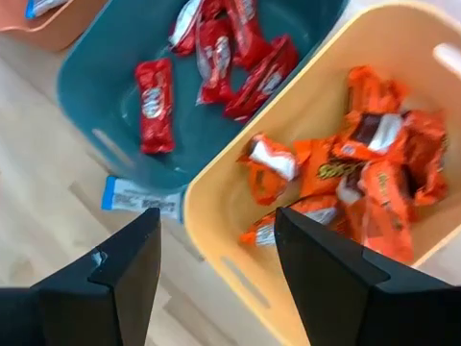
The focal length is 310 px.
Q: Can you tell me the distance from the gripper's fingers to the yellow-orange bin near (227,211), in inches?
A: 6.5in
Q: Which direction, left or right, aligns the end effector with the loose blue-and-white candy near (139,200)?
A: left
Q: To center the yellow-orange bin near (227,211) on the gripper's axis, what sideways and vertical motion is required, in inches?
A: right: 0.6in, down: 2.9in
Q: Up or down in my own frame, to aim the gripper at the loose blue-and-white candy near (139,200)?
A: down
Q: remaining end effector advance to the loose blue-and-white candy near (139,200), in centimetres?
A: 16.7cm
